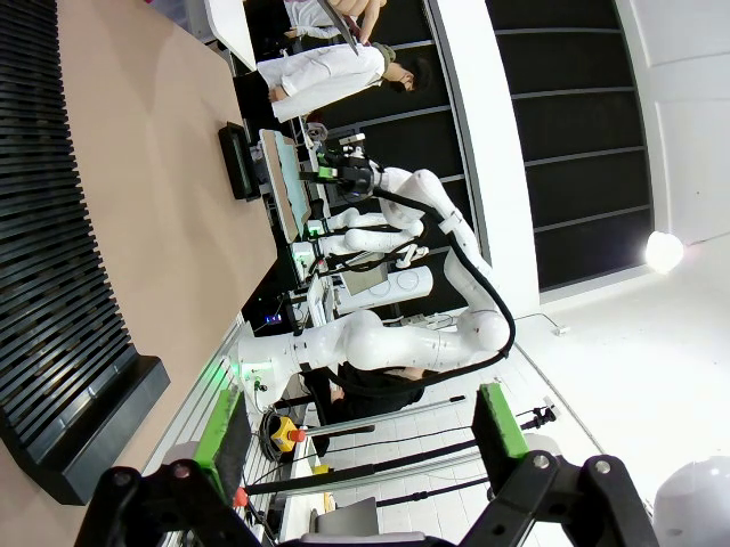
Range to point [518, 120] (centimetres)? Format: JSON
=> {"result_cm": 470.6}
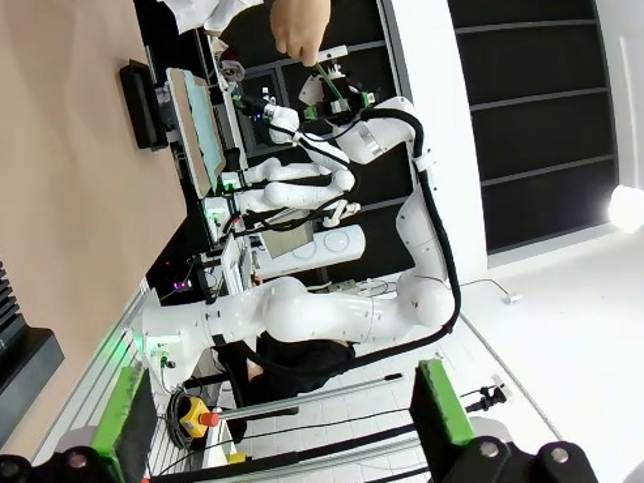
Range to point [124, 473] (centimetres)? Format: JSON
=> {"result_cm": 10.3}
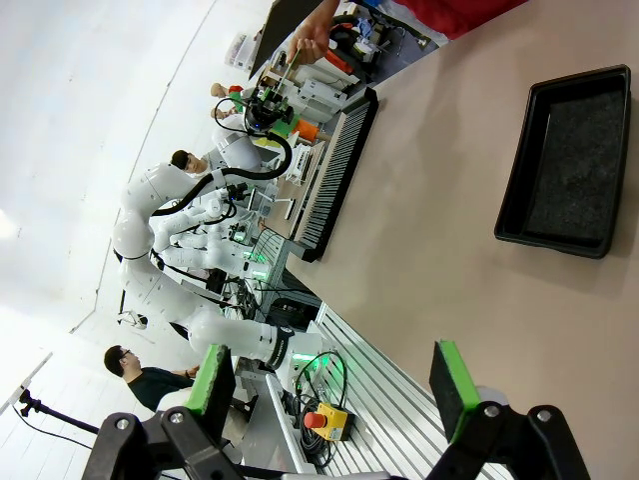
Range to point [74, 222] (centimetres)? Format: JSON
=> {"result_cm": 467.0}
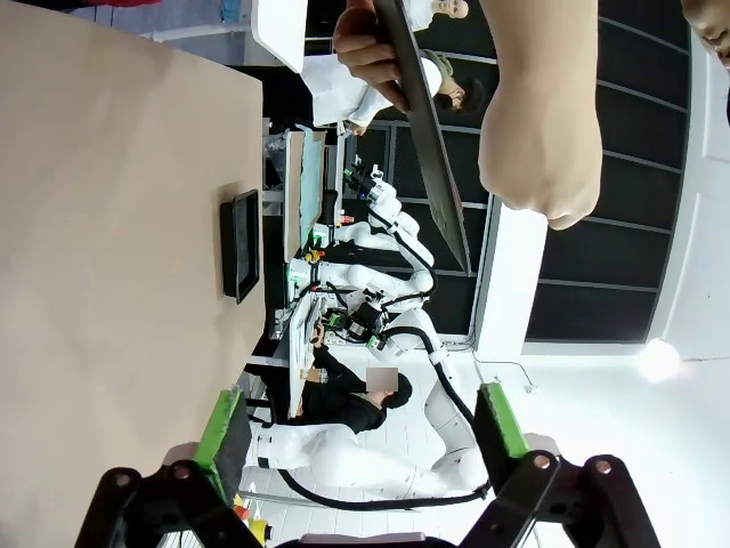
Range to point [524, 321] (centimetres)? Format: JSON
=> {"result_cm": 502.8}
